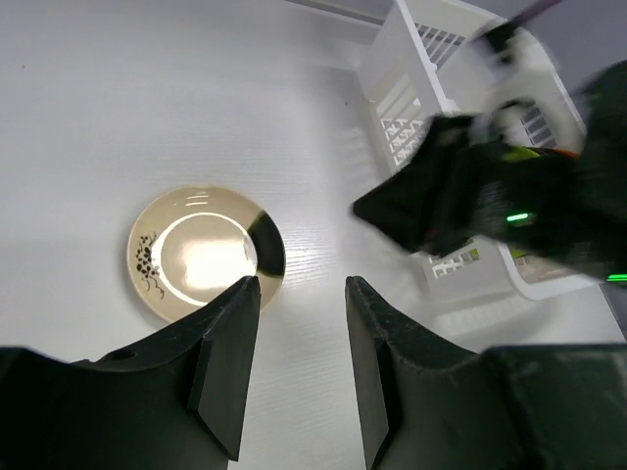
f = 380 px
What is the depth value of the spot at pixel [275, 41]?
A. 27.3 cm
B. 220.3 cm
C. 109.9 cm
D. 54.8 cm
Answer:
D
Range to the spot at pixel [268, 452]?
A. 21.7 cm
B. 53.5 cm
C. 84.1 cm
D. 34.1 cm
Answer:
D
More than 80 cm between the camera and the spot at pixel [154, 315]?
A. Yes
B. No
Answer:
B
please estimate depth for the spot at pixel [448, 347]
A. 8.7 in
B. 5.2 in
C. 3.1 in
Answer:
C
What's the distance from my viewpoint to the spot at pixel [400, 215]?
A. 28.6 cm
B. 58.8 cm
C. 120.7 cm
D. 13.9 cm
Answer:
A
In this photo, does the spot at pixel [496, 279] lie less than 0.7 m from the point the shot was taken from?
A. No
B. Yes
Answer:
B
